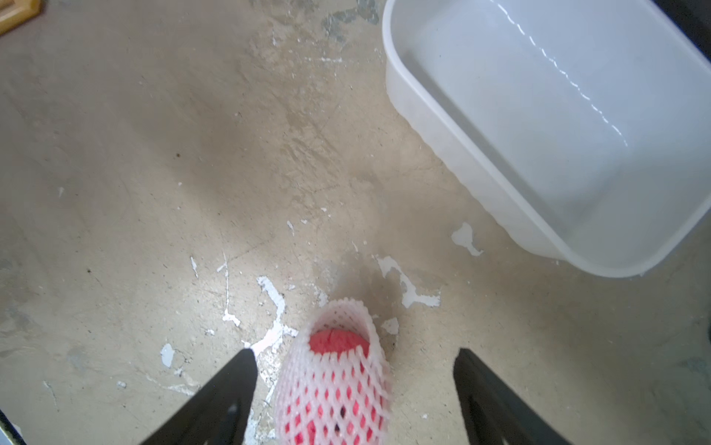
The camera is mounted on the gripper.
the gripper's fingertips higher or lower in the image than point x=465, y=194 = lower
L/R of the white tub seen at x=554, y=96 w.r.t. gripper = right
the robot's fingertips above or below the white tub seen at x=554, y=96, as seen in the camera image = below
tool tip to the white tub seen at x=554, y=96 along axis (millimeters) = 193
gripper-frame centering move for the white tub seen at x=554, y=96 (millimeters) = right 183 / up 81
